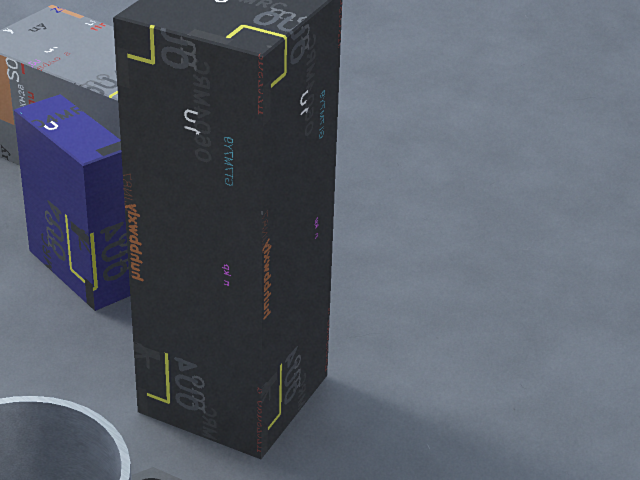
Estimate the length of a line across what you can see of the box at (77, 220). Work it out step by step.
Actual size ≈ 10.5 cm
Opposite edges: (64, 97), (86, 302)
Apparent size = √((86 - 64)² + (302 - 97)²) = 206 px
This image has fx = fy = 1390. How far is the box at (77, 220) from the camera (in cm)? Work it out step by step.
Depth = focal length · actual size / apparent size = 1390 · 10.5 / 206 = 70.8 cm
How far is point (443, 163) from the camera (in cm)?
83.1
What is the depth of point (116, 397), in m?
0.652
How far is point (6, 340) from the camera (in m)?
0.684
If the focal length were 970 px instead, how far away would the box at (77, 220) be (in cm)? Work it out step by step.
Depth = focal length · actual size / apparent size = 970 · 10.5 / 206 = 49.4 cm
